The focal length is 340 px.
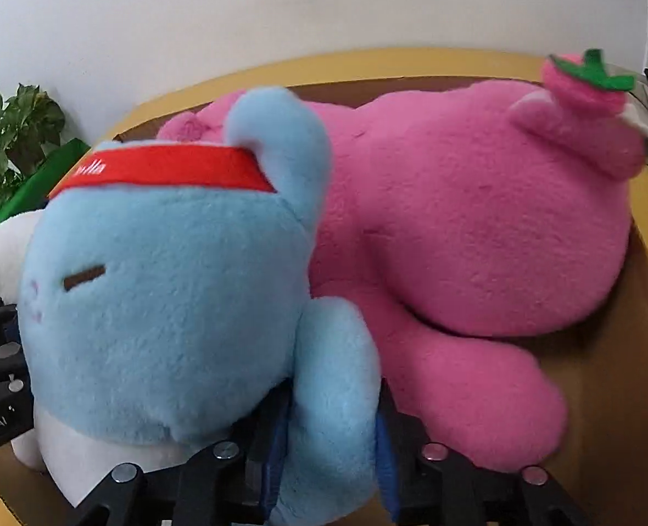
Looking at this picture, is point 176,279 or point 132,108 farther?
point 132,108

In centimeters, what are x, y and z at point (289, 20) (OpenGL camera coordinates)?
(-7.2, 51.6, -57.9)

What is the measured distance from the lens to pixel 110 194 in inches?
3.20

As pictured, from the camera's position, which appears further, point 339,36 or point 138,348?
point 339,36

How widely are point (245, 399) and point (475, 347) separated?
9.2cm

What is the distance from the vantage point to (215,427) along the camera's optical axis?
0.267 feet

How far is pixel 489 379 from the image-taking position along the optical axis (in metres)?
0.11

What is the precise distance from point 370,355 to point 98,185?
9.7 cm

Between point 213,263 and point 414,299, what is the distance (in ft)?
0.26

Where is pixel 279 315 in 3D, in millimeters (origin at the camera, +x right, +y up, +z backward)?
(-13, -15, -97)

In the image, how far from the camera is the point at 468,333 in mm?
127

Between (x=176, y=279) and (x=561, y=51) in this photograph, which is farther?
(x=561, y=51)

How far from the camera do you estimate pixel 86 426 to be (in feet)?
0.23

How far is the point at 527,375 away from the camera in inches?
4.52

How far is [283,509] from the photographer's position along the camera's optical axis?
8.4 cm

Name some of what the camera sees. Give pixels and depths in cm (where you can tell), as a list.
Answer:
- blue plush toy (160, 274): 7.8 cm
- potted plant (7, 148)

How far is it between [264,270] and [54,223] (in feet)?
0.22

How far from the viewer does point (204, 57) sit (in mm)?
674
